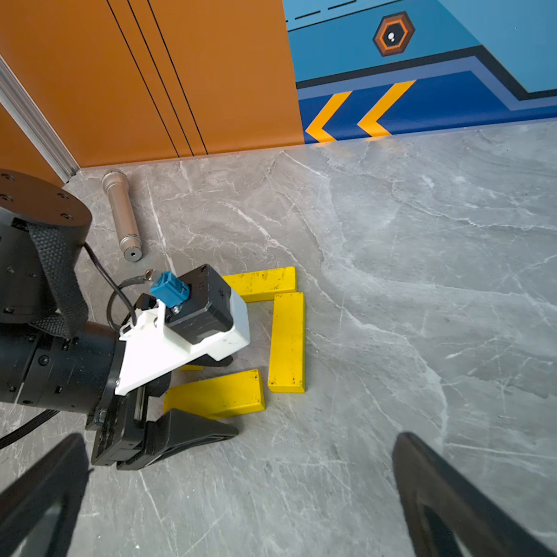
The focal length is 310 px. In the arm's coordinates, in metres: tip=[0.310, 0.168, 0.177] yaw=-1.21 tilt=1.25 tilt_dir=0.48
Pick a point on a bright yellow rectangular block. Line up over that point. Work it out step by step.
Bright yellow rectangular block: at (260, 285)
Where the gripper would land: (318, 529)
Error right in the picture ≈ -0.029 m
Error up in the picture ≈ 0.194 m
Picture right, in the arm's axes = (cos(yaw), sin(yaw)) = (cos(-1.21), sin(-1.21)) = (0.353, -0.936)
Picture up, in the arm's axes = (-sin(yaw), cos(yaw)) = (0.936, 0.353)
Move = error right × picture right + error up × picture up = -0.029 × (0.353, -0.936) + 0.194 × (0.936, 0.353) = (0.171, 0.096) m
Goal = tip + move = (0.310, 0.168) + (0.171, 0.096) = (0.481, 0.264) m
Length of the move = √(0.171² + 0.096²) = 0.196 m
Lined up already (within 0.02 m)? 0.196 ≥ 0.02, so no
